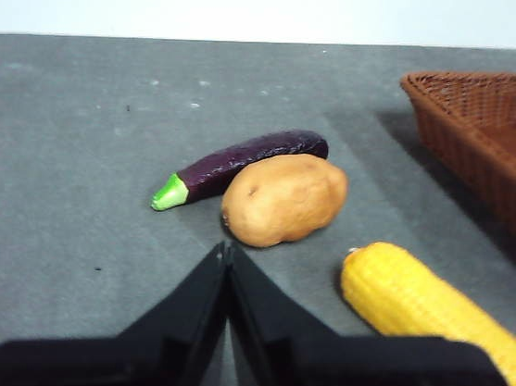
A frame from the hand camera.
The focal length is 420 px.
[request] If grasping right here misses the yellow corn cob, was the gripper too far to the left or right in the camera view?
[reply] left
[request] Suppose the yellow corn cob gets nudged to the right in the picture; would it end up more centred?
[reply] no
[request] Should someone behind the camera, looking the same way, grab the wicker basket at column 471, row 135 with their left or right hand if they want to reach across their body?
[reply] left
